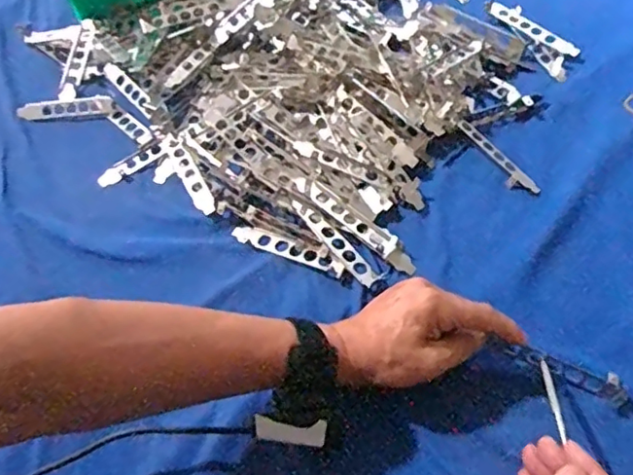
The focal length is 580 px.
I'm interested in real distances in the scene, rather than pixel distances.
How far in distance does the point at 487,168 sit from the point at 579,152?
0.326ft

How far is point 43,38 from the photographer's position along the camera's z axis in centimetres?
75.8

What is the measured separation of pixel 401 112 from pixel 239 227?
8.15 inches

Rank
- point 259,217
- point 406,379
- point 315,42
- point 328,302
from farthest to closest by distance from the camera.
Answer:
point 315,42 → point 259,217 → point 328,302 → point 406,379

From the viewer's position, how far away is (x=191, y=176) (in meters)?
0.60

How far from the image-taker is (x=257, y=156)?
60.0 centimetres

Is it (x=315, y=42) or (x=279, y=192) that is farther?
(x=315, y=42)

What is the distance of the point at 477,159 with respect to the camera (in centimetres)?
59.1

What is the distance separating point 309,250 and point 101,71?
14.90 inches

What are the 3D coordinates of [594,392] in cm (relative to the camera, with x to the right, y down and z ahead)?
(21.6, 12.0, 45.0)

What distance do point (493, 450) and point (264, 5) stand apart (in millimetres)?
530

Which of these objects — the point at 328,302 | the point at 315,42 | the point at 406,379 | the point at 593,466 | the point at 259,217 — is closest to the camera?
the point at 593,466

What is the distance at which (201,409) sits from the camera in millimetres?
473

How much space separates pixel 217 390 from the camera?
403 mm

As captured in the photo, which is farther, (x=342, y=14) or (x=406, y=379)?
(x=342, y=14)

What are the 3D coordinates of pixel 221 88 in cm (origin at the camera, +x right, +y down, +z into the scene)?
(-10.7, -16.7, 65.8)

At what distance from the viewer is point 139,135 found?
653 millimetres

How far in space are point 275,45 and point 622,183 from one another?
0.40 meters

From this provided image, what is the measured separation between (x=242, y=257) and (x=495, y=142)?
0.940 feet

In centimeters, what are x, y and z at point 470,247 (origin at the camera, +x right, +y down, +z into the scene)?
(14.4, 1.0, 54.5)

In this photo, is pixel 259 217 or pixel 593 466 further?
pixel 259 217

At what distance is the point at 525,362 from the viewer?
0.46 meters

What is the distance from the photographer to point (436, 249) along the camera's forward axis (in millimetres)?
545
